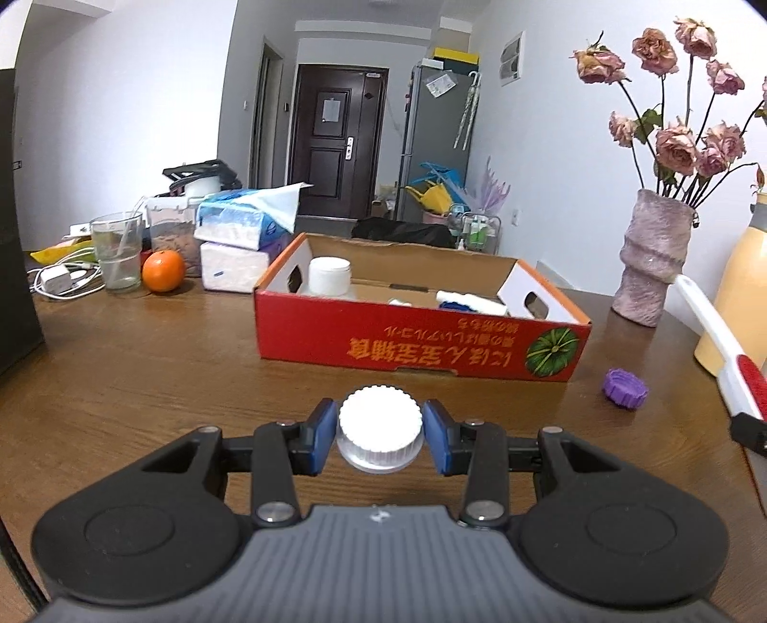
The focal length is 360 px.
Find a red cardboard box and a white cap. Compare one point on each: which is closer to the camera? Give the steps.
Red cardboard box: pixel (539, 342), depth ~ 31.5 cm
White cap: pixel (329, 273), depth ~ 35.5 cm
Comparison: 31.5 < 35.5
Answer: red cardboard box
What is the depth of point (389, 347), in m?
0.315
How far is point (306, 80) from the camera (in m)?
3.743
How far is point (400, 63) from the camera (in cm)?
365.9
